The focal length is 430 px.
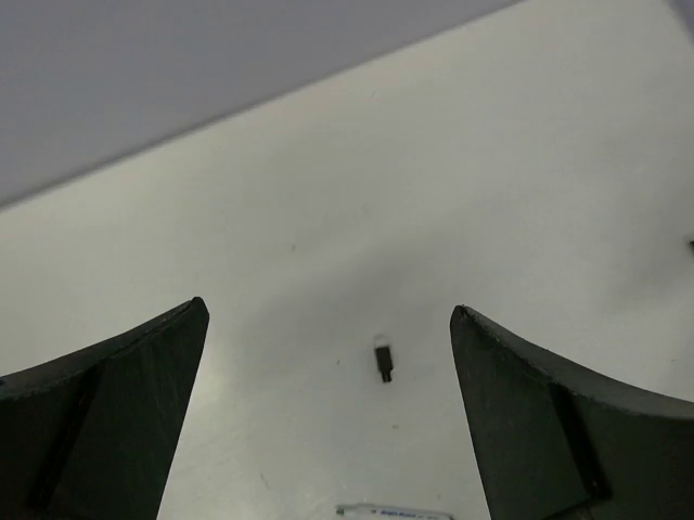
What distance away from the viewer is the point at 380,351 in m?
0.421

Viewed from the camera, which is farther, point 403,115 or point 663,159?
point 663,159

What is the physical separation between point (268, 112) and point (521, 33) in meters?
0.350

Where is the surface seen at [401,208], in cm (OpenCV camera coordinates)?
(6.0, -5.8, 45.8)

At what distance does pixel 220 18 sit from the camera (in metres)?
0.301

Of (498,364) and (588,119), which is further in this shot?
(588,119)

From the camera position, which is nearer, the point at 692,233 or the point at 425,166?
the point at 425,166

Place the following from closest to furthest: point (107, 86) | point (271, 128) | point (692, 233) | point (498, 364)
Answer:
point (498, 364) → point (107, 86) → point (271, 128) → point (692, 233)

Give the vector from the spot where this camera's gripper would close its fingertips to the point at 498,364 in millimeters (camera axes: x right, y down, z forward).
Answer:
(43, 7, -46)

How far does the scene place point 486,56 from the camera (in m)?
0.523

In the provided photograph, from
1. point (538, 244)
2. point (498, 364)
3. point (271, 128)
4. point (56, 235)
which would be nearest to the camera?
point (498, 364)

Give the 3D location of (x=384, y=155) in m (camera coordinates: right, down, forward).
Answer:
(0.043, -0.118, 0.467)

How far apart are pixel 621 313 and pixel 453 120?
0.295 m

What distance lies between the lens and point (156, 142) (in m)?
0.400

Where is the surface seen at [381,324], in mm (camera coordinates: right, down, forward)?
(36, 62, 427)

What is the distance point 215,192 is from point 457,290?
0.269 metres

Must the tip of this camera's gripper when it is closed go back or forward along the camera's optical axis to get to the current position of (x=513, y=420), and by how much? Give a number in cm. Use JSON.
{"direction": "back", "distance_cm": 5.6}

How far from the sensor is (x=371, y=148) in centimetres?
46.6

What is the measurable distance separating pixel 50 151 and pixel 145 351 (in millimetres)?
319

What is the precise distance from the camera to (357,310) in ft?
1.394

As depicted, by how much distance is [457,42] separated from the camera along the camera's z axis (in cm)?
51.8

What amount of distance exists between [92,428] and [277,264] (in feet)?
1.107

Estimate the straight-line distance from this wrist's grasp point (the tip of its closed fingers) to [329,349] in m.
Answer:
0.271

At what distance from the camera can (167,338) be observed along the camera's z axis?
0.383ft

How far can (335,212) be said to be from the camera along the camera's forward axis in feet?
1.451

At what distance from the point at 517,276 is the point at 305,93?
0.307 meters

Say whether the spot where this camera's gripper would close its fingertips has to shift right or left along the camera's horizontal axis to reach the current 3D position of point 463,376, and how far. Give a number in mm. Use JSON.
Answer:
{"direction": "right", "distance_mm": 43}
